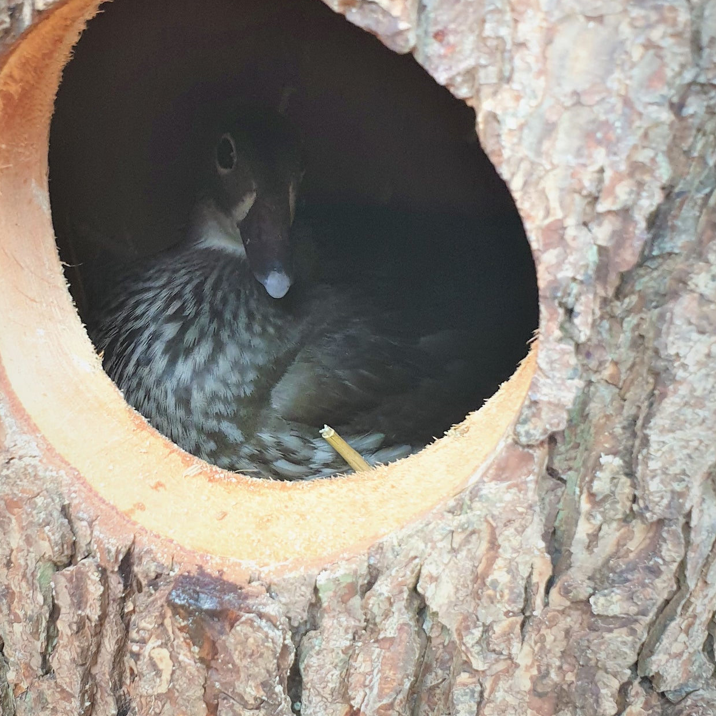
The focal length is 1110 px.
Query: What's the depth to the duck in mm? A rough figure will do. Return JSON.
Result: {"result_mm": 362}
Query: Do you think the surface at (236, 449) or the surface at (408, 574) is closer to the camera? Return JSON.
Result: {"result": "surface at (408, 574)"}
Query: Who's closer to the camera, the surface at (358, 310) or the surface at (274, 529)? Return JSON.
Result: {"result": "surface at (274, 529)"}
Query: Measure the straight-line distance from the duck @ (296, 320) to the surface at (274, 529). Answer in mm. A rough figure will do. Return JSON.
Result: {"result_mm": 159}
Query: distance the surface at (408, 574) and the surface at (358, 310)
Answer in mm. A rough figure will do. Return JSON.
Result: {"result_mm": 175}
